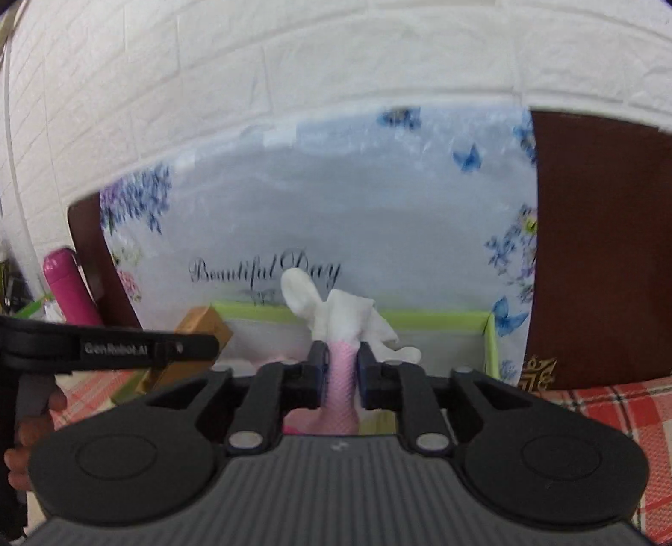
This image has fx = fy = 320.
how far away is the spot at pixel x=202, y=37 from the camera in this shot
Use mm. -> I'd say 227 mm.
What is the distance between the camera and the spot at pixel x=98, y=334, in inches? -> 3.8 in or so.
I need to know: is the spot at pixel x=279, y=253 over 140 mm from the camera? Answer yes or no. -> Yes.
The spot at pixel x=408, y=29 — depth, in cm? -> It's roughly 18.3 cm from the lens.
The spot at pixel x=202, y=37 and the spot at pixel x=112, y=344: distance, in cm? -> Roughly 29.1 cm in a straight line.
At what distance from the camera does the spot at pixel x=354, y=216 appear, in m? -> It's 0.237 m away.
